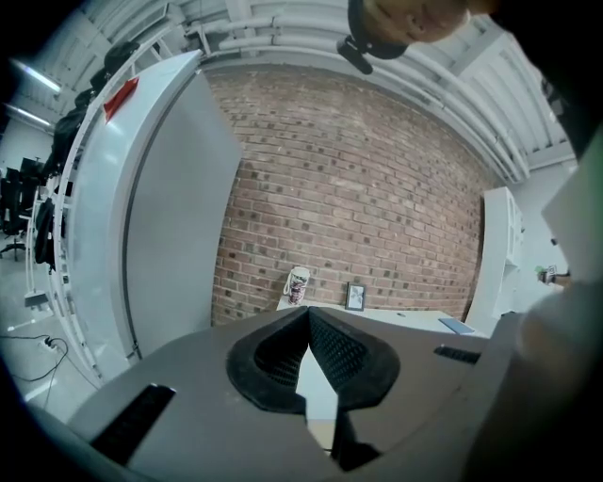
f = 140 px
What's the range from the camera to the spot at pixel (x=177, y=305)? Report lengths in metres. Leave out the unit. 0.387
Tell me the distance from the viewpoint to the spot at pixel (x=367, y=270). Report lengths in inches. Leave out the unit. 29.9
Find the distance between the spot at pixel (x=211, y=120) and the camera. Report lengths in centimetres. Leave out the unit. 35.4
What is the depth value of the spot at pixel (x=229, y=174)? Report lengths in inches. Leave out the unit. 23.6
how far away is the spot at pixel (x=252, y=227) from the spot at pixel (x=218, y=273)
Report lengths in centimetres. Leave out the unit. 33.5
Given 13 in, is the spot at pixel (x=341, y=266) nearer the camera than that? No.
